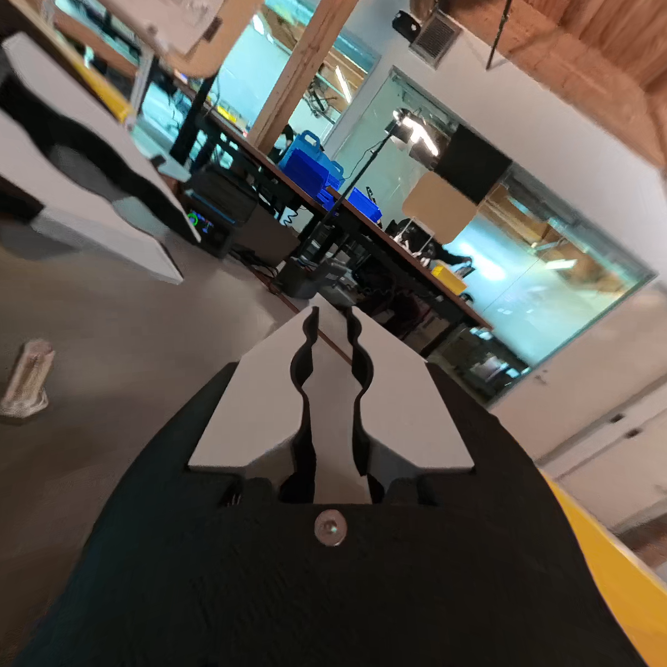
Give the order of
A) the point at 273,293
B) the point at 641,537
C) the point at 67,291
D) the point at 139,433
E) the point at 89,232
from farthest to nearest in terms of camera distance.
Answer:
the point at 641,537, the point at 273,293, the point at 67,291, the point at 139,433, the point at 89,232

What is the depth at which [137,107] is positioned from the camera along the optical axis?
0.478 m

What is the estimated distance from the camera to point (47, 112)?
0.119m

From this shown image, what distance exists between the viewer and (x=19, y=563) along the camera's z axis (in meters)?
0.092

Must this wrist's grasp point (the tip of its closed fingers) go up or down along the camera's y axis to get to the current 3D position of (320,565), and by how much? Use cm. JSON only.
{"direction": "down", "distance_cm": 5.1}

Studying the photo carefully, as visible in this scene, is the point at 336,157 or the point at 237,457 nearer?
the point at 237,457

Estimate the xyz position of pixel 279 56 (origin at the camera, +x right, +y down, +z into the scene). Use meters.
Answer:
(-0.699, -3.610, 3.642)

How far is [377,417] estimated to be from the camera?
0.076 meters

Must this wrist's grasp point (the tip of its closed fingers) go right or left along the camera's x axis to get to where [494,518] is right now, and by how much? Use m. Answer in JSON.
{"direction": "right", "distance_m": 0.032}

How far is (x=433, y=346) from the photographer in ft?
6.254

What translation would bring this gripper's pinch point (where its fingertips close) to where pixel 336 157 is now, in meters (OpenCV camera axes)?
(0.039, -2.267, 3.480)

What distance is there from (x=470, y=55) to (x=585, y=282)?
2.800 m

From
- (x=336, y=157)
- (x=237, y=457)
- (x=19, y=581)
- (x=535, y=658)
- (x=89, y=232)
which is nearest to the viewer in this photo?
(x=535, y=658)

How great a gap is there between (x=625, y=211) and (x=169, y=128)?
5.840 meters

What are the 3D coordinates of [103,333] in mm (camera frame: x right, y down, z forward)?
(-146, 0, 177)

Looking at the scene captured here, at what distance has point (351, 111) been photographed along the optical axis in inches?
136.48

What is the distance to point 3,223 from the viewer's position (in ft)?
0.401

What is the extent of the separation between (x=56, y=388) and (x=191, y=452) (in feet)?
0.400

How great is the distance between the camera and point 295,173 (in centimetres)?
172.0

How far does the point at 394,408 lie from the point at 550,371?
4284 millimetres

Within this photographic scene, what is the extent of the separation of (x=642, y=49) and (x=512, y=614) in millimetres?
4336

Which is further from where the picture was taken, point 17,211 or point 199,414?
point 17,211

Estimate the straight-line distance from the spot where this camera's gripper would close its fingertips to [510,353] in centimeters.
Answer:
416.1

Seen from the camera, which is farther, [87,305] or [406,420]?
[87,305]

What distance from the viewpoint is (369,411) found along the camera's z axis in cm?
7.8

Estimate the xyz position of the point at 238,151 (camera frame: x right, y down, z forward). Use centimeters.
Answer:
(-60.1, -114.8, 177.0)

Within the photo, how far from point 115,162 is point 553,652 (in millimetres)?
218
